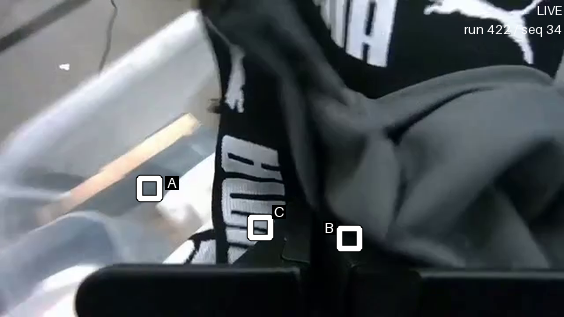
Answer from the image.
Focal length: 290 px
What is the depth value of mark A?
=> 9.3 inches.
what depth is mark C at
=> 4.4 inches.
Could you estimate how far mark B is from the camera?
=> 2.8 inches.
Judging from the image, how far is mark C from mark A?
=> 6.4 inches.
